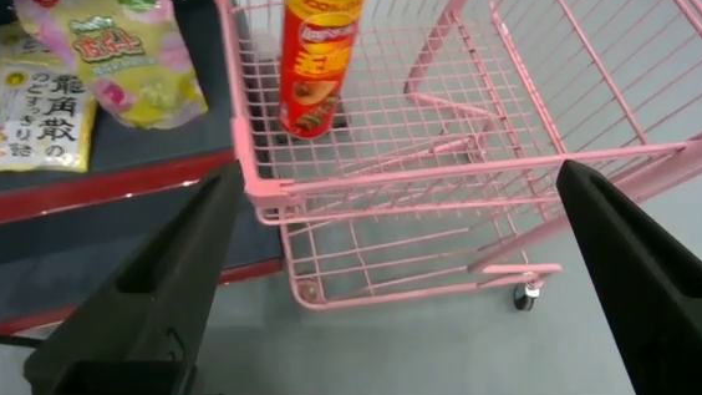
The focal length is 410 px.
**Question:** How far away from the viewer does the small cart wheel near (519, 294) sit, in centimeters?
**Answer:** 99.3

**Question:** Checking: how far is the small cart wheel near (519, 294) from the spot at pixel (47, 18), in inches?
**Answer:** 40.2

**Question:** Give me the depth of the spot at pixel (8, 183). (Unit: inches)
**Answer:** 21.9

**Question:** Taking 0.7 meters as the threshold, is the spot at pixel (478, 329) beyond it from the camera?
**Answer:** Yes.

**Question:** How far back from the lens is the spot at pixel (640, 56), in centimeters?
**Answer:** 141.1

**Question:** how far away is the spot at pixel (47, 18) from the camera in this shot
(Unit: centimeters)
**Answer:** 46.6

